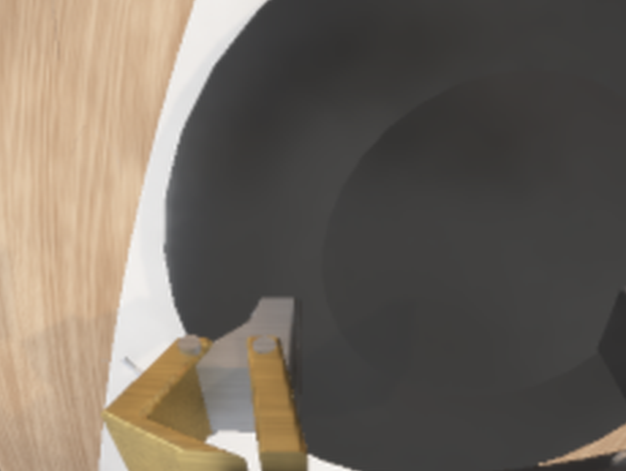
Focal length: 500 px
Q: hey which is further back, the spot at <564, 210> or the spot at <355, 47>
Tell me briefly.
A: The spot at <564, 210>.
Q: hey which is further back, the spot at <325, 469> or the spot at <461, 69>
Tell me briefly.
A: The spot at <325, 469>.
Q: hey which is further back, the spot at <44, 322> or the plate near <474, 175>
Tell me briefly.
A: The spot at <44, 322>.
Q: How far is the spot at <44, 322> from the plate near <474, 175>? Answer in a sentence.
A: They're about 18.7 centimeters apart.
